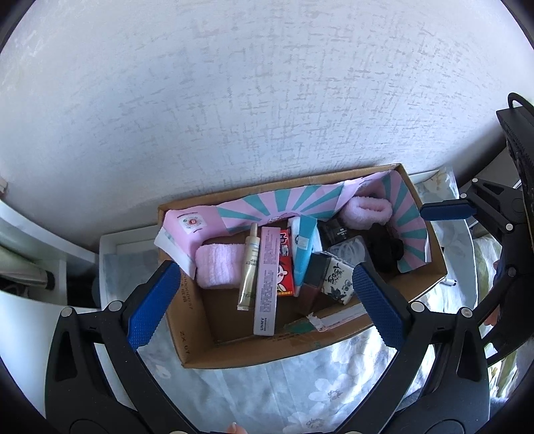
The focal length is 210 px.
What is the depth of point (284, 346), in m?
0.177
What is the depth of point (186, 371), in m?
0.219
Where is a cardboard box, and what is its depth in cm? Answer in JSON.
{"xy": [254, 347], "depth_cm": 19.2}
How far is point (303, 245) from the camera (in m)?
0.245
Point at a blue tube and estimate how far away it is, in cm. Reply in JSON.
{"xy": [304, 247], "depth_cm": 24.4}
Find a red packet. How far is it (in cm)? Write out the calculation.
Position in the image: (285, 267)
Edges: (285, 228), (285, 296)
Size in pixels = 296 - 228 = 68 px
True size ≈ 8.4 cm
Depth = focal length * true size / size in pixels = 210 * 8.4 / 68 = 25.9 cm
